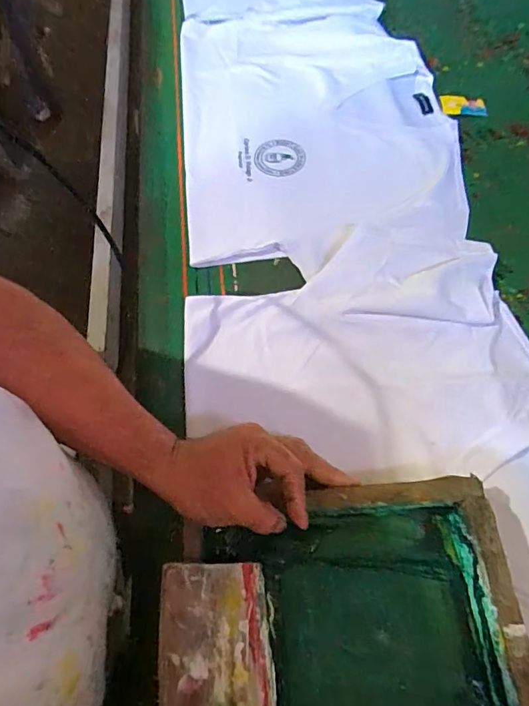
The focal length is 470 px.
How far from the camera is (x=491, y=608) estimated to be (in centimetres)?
38.0

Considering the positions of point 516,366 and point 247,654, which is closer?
point 247,654

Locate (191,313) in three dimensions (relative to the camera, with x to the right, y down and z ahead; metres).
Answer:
(-0.087, -0.048, 0.553)

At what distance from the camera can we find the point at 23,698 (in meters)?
0.265

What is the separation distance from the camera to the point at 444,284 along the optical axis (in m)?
0.542

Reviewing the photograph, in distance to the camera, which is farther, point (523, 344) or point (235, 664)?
point (523, 344)

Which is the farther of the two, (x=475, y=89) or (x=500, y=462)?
(x=475, y=89)

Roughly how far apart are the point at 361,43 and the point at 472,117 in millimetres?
218

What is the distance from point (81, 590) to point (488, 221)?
1.972ft

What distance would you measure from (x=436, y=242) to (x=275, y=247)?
19.9 cm

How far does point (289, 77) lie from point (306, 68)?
0.105 ft

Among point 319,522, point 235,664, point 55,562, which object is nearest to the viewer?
point 55,562

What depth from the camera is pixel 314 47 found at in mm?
750

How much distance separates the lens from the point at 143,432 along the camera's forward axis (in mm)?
405

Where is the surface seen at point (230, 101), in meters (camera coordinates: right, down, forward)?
(-0.056, -0.410, 0.745)

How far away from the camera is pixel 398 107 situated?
27.83 inches

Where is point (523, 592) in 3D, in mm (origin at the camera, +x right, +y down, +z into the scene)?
(221, 204, 414)

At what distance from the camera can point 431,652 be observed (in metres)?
0.404

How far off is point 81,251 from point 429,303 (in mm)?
1560

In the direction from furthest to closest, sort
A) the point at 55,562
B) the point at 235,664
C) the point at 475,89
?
the point at 475,89
the point at 235,664
the point at 55,562

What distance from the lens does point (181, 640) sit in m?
0.350

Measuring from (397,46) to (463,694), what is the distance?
32.79 inches

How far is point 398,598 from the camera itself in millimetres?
424
